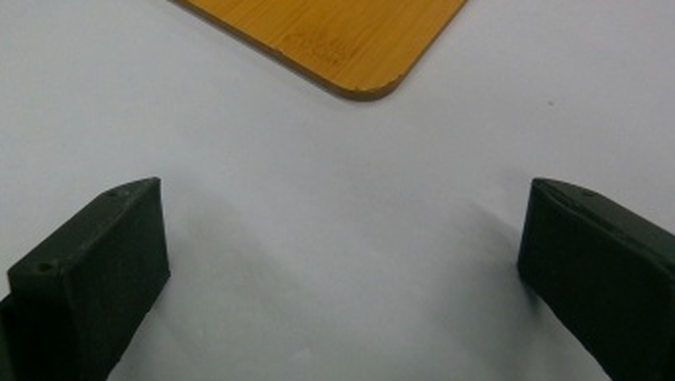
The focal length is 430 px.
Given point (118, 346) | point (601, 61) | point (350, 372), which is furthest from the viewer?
point (601, 61)

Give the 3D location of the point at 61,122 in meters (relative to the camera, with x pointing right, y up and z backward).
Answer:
(-0.076, 0.019, -0.112)

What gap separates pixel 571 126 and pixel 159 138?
11.4 cm

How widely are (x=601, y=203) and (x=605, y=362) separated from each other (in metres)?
0.027

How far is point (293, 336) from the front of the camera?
3.64 inches

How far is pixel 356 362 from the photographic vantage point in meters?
0.091

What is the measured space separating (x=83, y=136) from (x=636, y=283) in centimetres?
12.5

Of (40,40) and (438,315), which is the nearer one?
(438,315)

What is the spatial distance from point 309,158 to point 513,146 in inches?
2.17

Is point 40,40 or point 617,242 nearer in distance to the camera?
point 617,242

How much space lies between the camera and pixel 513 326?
0.318ft

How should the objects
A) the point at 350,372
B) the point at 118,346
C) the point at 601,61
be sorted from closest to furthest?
1. the point at 118,346
2. the point at 350,372
3. the point at 601,61

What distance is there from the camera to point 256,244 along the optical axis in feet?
0.330

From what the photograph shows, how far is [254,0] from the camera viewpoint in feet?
0.432

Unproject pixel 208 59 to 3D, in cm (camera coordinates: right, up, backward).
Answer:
(-3.9, 3.9, -12.4)

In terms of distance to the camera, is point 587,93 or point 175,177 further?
point 587,93

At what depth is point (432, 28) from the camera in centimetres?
13.1

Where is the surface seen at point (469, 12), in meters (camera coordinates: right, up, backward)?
(0.043, 0.058, -0.140)

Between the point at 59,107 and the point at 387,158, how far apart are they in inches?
3.66

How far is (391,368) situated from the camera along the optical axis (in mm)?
91

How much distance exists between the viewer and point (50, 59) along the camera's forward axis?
121 mm

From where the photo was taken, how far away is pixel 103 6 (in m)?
0.131

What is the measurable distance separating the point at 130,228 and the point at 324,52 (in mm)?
77
